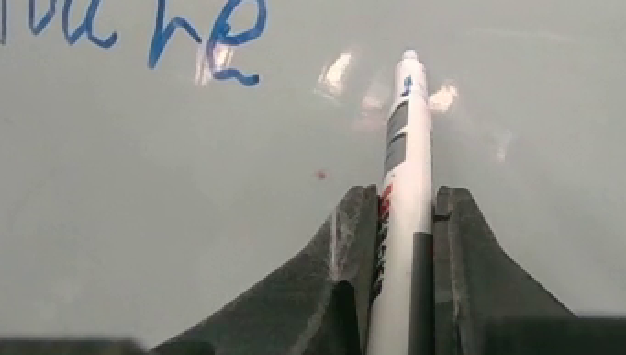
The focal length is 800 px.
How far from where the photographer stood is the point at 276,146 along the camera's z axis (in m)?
0.251

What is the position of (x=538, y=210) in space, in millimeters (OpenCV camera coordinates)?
(61, 9, 209)

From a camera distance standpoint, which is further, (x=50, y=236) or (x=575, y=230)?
(x=50, y=236)

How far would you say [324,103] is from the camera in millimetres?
236

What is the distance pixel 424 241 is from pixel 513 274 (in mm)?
27

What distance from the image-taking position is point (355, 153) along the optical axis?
236 millimetres

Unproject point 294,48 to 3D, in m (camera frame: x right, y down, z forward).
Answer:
(-0.005, -0.038, 0.236)

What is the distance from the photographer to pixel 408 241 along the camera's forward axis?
125 mm

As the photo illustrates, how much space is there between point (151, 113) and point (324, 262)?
182mm

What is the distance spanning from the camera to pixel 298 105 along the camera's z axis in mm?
242

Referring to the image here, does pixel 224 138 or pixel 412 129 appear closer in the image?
pixel 412 129

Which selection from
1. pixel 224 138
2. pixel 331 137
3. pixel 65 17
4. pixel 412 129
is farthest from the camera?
pixel 65 17

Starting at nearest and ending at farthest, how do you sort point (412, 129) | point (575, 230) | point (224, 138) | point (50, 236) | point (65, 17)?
point (412, 129), point (575, 230), point (224, 138), point (65, 17), point (50, 236)

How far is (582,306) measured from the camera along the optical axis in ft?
0.692

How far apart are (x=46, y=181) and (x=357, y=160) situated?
0.447 ft

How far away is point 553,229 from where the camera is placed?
20.8cm

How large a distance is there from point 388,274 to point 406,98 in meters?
0.069

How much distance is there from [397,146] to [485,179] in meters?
0.063

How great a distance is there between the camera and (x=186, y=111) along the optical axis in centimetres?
26.7

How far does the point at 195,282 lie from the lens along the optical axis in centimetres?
28.9

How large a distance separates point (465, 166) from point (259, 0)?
0.078m

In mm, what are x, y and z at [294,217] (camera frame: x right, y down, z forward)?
(-5, 12, 256)

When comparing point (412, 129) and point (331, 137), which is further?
point (331, 137)
